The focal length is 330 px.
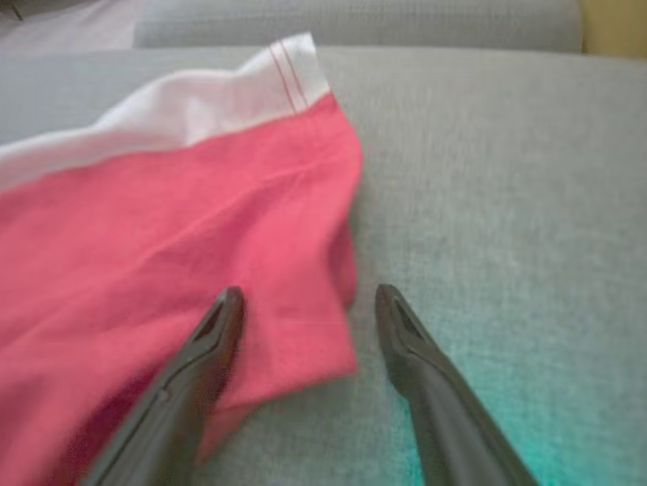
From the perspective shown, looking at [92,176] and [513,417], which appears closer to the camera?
[513,417]

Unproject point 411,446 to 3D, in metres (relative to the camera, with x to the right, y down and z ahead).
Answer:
(0.022, 0.051, 0.081)

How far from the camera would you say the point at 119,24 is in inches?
53.84

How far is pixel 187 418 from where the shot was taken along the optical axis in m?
0.064

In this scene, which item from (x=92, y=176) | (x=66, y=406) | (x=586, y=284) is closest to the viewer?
(x=66, y=406)

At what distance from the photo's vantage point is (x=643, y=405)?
8.3 cm

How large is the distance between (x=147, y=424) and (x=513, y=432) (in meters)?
0.086

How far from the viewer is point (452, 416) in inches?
2.52

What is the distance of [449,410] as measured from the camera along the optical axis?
6.5 centimetres

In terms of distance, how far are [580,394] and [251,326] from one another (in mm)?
90

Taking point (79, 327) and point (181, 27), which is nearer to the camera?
point (79, 327)

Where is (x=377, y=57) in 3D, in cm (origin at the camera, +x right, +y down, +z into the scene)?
(3.3, -11.2, 21.2)

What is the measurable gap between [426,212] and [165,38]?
1.470 ft

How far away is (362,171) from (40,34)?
79.26 inches

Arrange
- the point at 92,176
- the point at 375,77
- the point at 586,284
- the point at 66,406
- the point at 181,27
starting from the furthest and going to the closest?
the point at 181,27
the point at 375,77
the point at 92,176
the point at 586,284
the point at 66,406

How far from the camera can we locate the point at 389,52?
21.7 cm

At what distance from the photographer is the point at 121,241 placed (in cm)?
11.3

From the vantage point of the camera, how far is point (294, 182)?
0.122 meters

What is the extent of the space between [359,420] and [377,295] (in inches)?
1.43

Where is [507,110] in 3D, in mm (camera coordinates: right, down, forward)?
(86, -62, 164)

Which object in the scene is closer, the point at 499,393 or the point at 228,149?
the point at 499,393

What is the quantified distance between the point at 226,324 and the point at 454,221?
86 millimetres

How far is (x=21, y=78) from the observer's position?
10.11 inches
